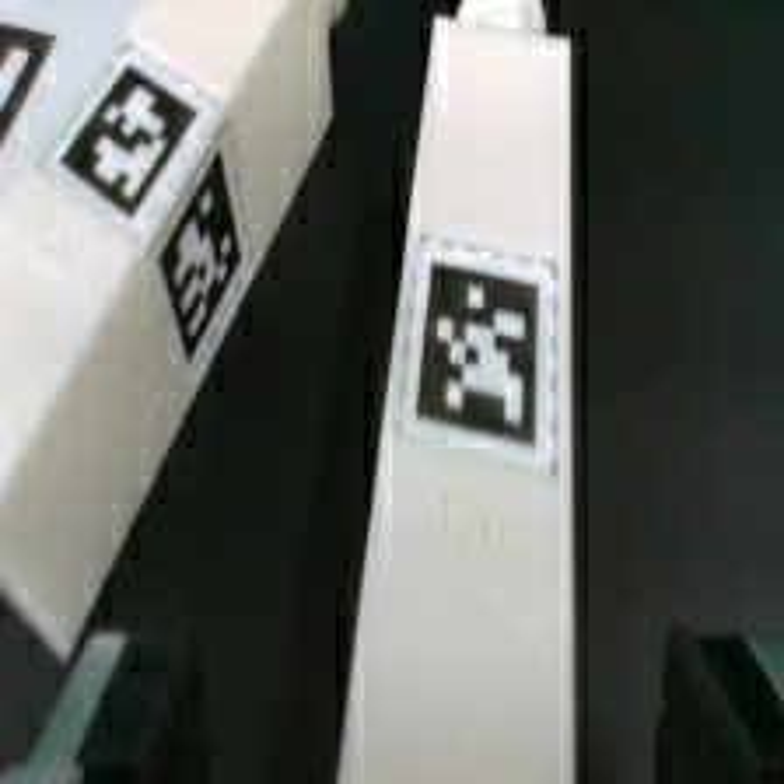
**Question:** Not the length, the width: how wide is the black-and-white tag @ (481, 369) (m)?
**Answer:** Around 0.024m across.

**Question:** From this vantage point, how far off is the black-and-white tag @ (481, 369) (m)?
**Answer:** 0.093m from the camera.

